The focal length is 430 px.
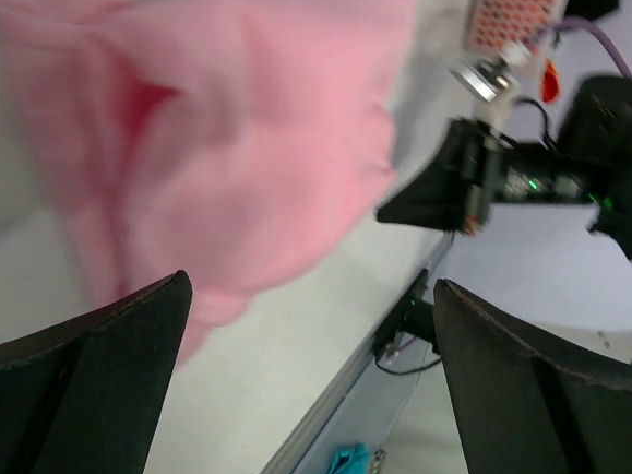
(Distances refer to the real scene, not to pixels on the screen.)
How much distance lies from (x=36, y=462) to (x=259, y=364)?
287mm

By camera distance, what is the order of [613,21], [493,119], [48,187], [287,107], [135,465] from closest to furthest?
1. [135,465]
2. [48,187]
3. [287,107]
4. [493,119]
5. [613,21]

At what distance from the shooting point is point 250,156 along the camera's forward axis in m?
0.20

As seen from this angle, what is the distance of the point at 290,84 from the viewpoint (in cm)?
19.6

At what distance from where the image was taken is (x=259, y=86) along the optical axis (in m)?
0.19

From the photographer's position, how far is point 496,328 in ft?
0.32

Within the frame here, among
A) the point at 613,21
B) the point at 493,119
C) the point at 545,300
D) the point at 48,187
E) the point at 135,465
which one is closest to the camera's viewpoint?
the point at 135,465

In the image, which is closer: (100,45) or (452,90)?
(100,45)

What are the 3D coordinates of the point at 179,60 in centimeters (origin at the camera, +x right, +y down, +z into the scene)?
(-5.1, -6.6, 16.1)

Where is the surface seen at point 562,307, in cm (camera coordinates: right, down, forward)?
(51.8, 14.8, 87.7)

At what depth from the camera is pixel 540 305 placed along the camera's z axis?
90.2 cm

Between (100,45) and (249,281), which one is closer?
(100,45)

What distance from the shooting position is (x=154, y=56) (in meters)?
0.16

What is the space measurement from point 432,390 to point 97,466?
1.40m

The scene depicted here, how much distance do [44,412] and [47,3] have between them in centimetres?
13.2

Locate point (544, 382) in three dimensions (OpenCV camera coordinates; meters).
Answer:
(0.039, 0.025, 0.072)

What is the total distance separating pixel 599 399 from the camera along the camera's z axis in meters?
0.06

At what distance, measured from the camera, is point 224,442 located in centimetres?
34.8

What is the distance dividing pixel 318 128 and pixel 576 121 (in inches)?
9.73

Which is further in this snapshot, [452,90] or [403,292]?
[403,292]

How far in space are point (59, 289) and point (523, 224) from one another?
85.0 centimetres

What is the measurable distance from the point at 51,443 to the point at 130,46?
0.439 feet

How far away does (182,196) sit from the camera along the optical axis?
181mm
